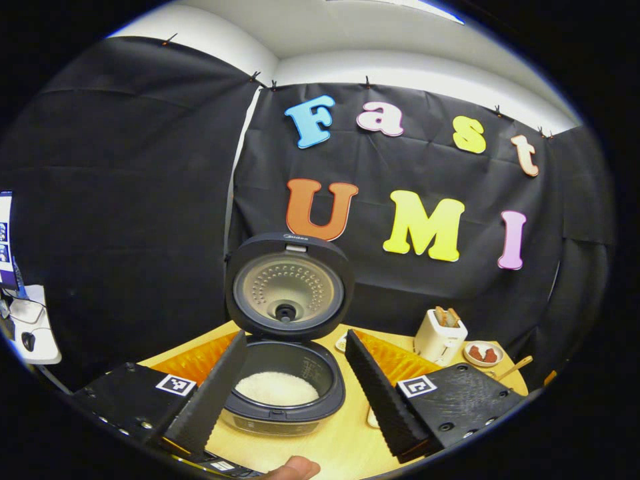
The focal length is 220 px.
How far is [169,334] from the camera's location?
0.797m

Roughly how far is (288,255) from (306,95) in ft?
3.645

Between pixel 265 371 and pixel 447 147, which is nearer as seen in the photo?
pixel 265 371

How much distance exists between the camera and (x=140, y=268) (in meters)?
0.671

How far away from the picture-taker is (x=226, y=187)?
3.128 ft

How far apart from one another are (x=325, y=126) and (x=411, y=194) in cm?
54.9

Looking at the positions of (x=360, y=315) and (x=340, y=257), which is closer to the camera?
(x=340, y=257)

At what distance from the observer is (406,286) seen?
0.835 meters

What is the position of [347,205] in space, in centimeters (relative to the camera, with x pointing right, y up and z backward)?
(11.9, 16.5, -88.9)

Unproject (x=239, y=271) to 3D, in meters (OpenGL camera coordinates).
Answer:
(-0.132, -0.059, -0.327)

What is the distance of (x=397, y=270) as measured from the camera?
844mm

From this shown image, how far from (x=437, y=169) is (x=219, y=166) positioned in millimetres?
1013

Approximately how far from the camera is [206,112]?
0.731 meters

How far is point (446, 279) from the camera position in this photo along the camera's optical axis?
2.597 ft

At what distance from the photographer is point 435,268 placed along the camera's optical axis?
0.805 meters

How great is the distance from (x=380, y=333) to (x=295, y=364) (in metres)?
0.503

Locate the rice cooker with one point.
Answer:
(284, 387)

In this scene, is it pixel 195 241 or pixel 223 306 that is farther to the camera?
pixel 223 306
